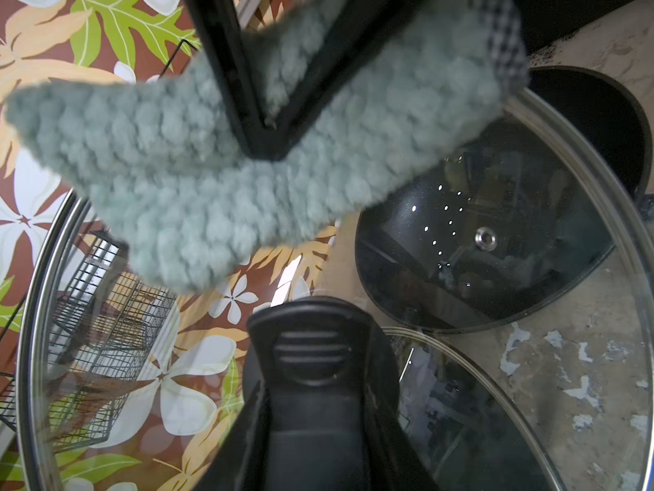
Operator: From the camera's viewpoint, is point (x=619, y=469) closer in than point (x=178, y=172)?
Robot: Nope.
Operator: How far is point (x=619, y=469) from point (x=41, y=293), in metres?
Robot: 0.393 meters.
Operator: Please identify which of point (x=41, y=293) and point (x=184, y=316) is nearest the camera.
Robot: Point (x=41, y=293).
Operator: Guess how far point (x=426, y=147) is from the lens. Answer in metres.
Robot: 0.078 meters.
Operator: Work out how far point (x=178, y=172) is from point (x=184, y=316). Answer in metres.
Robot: 0.512 meters.
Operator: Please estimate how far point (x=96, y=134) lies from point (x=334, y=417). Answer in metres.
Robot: 0.103 meters.
